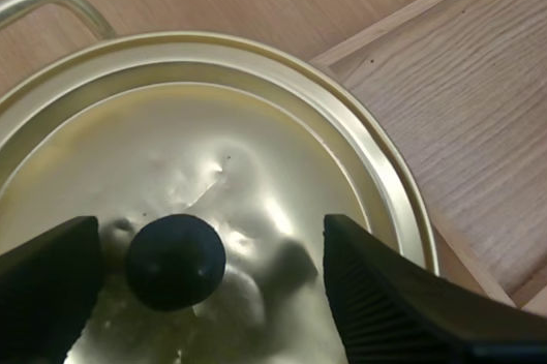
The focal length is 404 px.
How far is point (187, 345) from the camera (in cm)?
12.1
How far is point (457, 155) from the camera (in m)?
0.221
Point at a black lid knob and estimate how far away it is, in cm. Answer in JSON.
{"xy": [176, 261], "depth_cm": 11.9}
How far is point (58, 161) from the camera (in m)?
0.140
